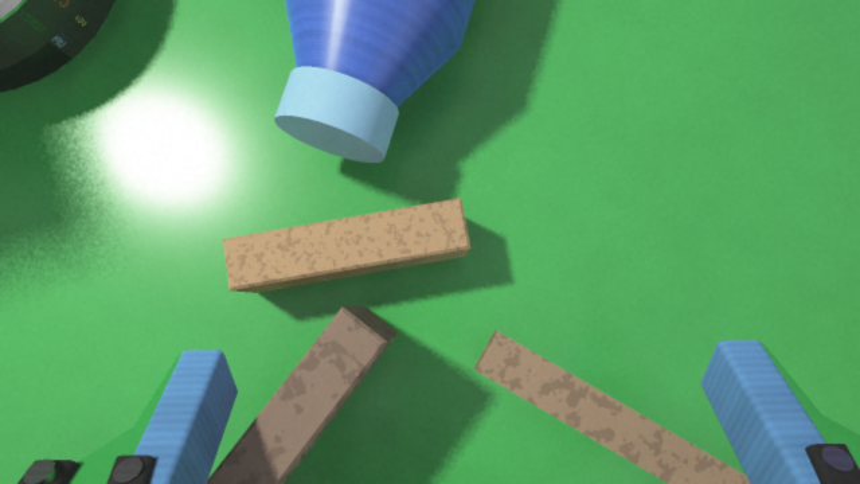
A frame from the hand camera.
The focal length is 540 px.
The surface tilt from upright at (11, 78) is 0 degrees.
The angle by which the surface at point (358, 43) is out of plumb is 61 degrees.
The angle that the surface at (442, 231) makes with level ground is 0 degrees.
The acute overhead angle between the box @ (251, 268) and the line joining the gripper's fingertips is 9 degrees.
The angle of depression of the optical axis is 83 degrees.
